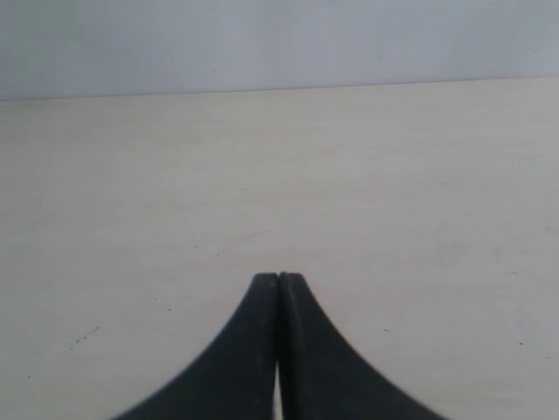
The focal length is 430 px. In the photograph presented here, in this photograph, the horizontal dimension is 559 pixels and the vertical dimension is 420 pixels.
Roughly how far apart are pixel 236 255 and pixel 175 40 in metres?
0.375

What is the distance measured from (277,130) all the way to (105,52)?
27.6 centimetres

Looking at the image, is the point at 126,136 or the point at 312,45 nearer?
the point at 126,136

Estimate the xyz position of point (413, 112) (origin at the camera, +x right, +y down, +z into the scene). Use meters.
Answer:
(0.187, -0.107, 0.594)

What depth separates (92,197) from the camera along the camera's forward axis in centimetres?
44.8

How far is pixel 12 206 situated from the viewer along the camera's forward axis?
0.438m

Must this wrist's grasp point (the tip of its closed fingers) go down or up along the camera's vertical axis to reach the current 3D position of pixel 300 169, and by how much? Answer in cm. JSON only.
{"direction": "up", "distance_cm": 5.6}

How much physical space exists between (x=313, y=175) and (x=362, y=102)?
0.205m

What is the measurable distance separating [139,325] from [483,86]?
1.962 ft

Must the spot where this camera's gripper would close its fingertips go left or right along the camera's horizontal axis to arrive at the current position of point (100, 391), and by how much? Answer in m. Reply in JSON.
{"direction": "left", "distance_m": 0.115}

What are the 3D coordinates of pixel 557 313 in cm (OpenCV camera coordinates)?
(20.5, 9.0, 31.9)

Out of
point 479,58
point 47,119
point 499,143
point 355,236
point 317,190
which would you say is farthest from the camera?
point 479,58

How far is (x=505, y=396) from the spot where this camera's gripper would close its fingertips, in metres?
0.226

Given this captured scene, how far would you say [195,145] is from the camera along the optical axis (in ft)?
1.745

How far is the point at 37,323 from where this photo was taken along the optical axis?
12.65 inches

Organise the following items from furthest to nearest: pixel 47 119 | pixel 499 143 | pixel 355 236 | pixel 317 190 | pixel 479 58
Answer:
pixel 479 58, pixel 47 119, pixel 499 143, pixel 317 190, pixel 355 236

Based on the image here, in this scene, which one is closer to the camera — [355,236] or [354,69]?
[355,236]

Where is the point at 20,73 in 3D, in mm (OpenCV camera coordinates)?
(-370, -167, 625)

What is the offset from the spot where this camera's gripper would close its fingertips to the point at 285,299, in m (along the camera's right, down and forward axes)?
(0.000, -0.007, -0.021)

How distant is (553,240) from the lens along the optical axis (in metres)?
0.381

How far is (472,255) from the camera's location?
36.9 centimetres

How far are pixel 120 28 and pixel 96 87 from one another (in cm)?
10.1

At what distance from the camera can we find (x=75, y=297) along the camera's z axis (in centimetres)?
34.1

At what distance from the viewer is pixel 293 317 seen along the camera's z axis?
91 millimetres

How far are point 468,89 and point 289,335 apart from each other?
65.7 centimetres

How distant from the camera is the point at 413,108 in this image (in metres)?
0.602

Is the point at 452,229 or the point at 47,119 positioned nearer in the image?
the point at 452,229
